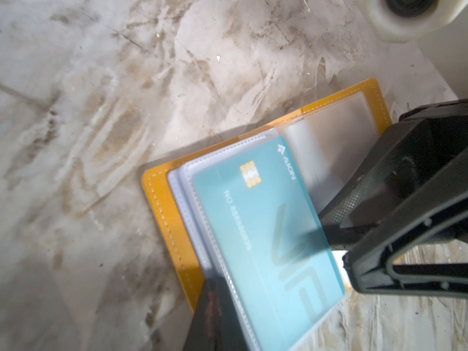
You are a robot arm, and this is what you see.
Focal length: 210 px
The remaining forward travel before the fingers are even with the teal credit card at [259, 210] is two centimetres.
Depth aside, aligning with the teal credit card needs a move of two centimetres right and three centimetres up.
